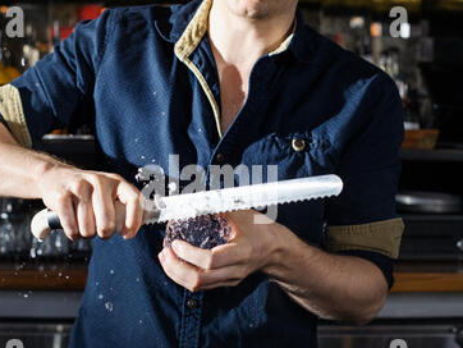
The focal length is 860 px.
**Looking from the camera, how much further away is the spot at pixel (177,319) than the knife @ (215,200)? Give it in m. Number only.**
0.37

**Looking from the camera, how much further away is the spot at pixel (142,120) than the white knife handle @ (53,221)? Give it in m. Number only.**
0.36

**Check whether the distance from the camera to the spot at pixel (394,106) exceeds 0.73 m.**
Yep

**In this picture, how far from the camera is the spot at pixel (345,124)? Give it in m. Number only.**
1.43

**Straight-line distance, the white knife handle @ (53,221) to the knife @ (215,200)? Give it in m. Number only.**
0.20

